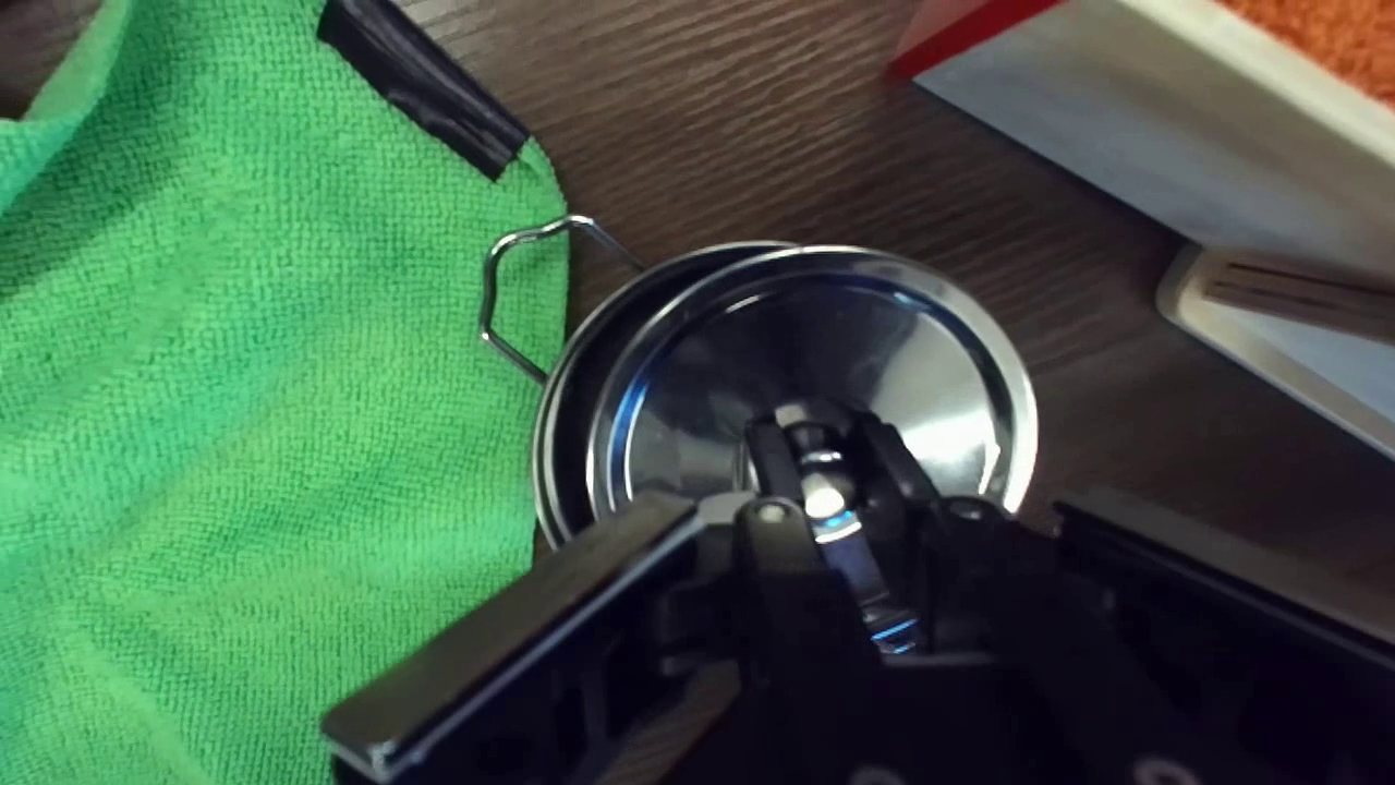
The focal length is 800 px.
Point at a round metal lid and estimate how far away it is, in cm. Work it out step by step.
Position in the image: (835, 323)
Opposite edges: (606, 383), (1026, 377)
Span in the image = √((1026 − 606)² + (383 − 377)²) = 420 px
True span ≈ 9.1 cm
Depth = focal length × true span ÷ span in the image = 800 × 9.1 ÷ 420 = 17.3 cm
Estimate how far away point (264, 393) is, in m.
0.19
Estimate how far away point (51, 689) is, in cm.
21.5
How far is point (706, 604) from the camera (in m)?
0.12
